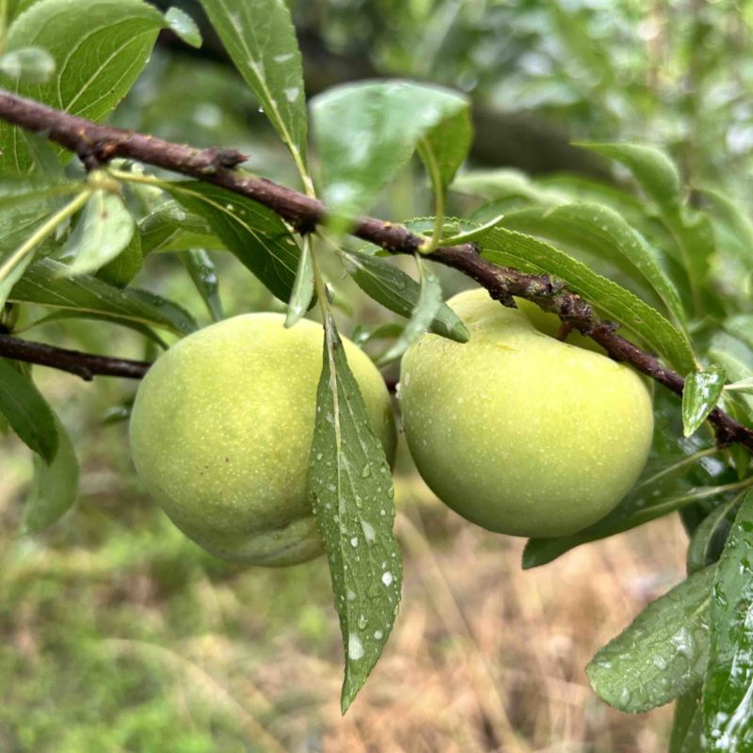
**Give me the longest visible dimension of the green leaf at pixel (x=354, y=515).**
7.2 cm

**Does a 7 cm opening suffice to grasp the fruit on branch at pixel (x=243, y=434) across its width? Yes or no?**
Yes

